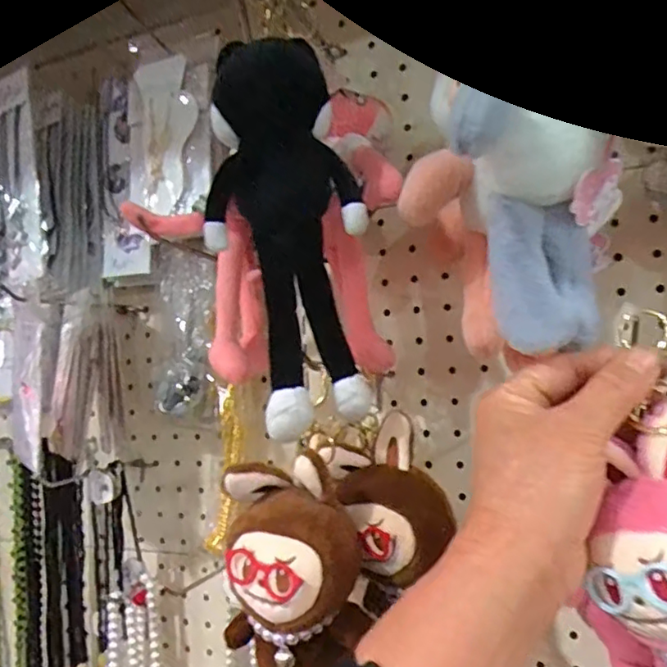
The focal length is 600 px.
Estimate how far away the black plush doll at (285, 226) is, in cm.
37.3
